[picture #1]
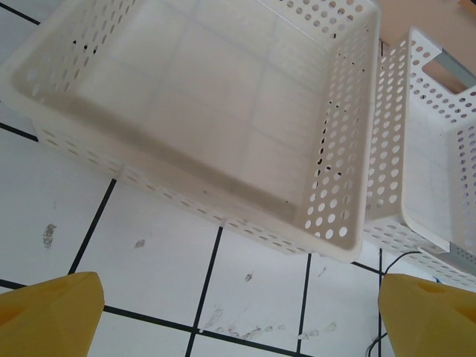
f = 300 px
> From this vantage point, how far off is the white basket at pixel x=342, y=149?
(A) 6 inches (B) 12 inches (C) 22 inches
B
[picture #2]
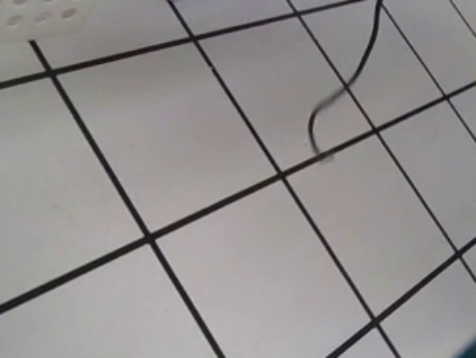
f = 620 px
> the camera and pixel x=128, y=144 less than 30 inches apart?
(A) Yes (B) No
A
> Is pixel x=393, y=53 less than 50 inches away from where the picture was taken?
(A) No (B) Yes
B
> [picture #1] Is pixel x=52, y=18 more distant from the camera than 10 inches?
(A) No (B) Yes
A
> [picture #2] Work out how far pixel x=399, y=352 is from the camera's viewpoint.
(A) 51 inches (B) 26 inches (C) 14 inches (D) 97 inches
C
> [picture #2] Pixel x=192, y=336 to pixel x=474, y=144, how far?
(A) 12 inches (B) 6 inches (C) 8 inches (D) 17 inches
A
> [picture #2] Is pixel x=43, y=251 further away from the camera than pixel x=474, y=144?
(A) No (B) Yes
A
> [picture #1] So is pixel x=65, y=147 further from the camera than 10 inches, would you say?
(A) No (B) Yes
A
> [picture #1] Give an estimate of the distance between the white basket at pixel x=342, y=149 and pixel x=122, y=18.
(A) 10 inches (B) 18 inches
A
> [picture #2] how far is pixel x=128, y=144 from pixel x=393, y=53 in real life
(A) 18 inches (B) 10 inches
B
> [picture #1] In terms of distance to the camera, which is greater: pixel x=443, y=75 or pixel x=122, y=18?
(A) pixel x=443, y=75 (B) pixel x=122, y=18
A
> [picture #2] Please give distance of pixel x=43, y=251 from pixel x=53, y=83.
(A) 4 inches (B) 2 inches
A
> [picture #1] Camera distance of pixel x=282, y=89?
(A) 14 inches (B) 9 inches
A
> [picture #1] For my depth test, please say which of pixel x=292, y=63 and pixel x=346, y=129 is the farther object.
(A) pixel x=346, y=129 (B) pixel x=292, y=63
B
